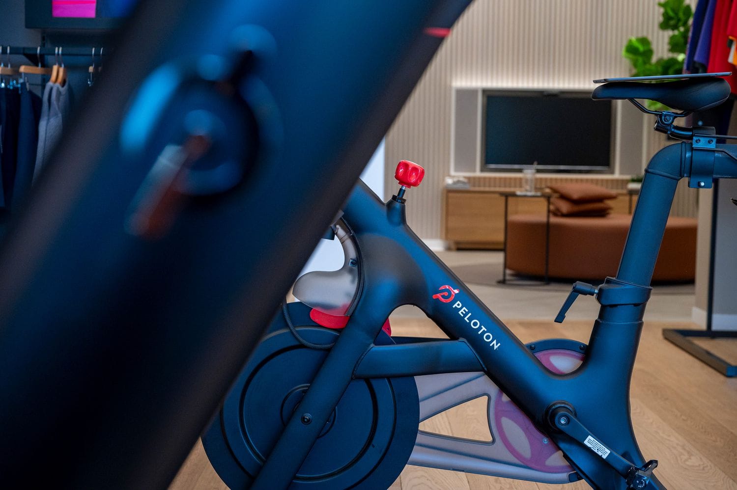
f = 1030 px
the camera and the hanging garment at <26, 143> less than 10 m apart?
=> yes
distance camera the gray garment at <51, 122>
Report lengths in metres.
=> 4.57 m
Calculate the distance from the hanging garment at <26, 143> to the gray garment at <51, 122>. Report lengths in metres.
=> 0.31 m
Going by depth from the camera, is pixel <370, 225> the nearer one relative to pixel <20, 115>?
=> yes
How far off is pixel <73, 185> from whoever took this picture in metres?
=> 1.61 m
how far is pixel <461, 339> from pixel <20, 115> in real life
Report lengths in metres.
=> 2.75 m
what depth is pixel <461, 339> at
Report lengths in metres.
=> 3.06 m
Pixel <73, 185> from pixel <370, 225>, distance in metres?
=> 1.53 m
